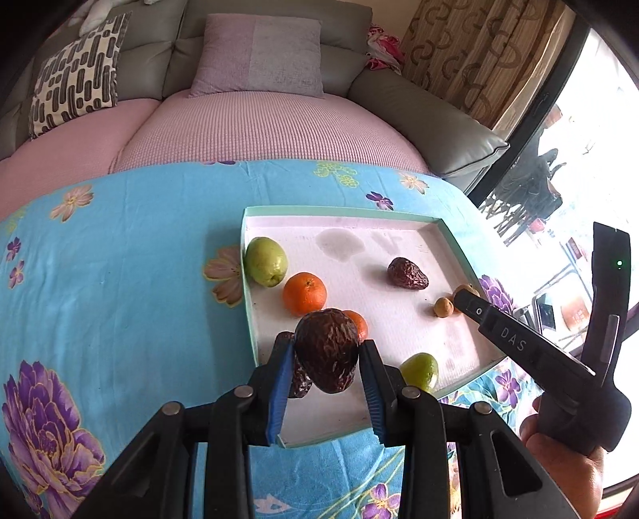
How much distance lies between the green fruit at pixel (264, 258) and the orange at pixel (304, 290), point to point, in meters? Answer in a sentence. The direct distance between the green fruit at pixel (264, 258) and the orange at pixel (304, 290) works out to 0.045 m.
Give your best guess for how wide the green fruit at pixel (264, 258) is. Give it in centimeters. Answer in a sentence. A gripper closing on the green fruit at pixel (264, 258) needs an opening of about 4.1 cm.
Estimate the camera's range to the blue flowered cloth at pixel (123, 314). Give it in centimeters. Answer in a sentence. Seen from the camera, the blue flowered cloth at pixel (123, 314) lies at a depth of 17.2 cm.
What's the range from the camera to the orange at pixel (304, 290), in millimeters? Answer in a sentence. In this image, the depth of the orange at pixel (304, 290) is roughly 206 mm.
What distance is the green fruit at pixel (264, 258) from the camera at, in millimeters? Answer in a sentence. From the viewpoint of this photo, the green fruit at pixel (264, 258) is 208 mm away.
